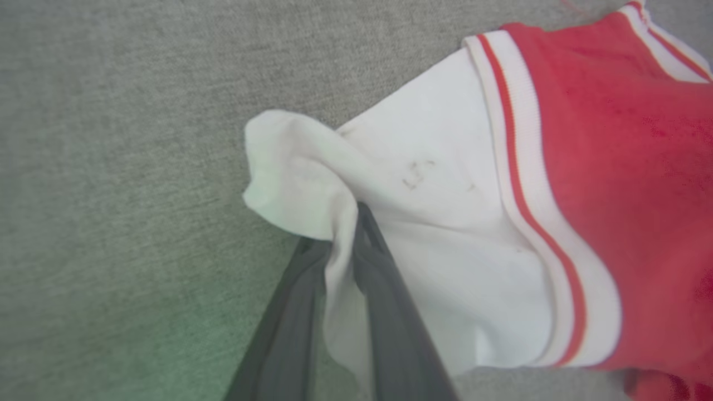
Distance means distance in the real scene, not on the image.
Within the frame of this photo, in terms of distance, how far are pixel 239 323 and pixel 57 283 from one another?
0.056 m

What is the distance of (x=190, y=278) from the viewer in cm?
8.5

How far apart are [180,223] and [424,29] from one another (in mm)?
105

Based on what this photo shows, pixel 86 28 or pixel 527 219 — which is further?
pixel 527 219

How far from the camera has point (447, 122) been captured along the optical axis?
103 millimetres

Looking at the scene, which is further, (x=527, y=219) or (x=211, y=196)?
(x=527, y=219)

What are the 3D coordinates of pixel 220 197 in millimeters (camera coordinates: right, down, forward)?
(-42, 2, 85)

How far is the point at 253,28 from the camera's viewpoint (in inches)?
3.36

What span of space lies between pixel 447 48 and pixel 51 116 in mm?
130

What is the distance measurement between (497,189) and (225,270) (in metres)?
0.103

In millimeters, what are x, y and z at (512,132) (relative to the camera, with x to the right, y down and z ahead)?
(63, -24, 106)

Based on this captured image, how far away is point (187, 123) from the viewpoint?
0.083m

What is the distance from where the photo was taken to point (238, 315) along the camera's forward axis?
8.8cm

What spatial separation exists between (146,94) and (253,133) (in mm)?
34

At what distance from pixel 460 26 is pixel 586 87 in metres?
0.064

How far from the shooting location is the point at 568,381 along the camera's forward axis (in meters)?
0.122

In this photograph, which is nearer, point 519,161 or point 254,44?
point 254,44

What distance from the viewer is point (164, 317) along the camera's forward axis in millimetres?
84

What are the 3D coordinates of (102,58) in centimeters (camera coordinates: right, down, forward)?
(-7.6, -4.1, 7.8)

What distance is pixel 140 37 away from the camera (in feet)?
0.261

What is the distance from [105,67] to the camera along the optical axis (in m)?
0.078
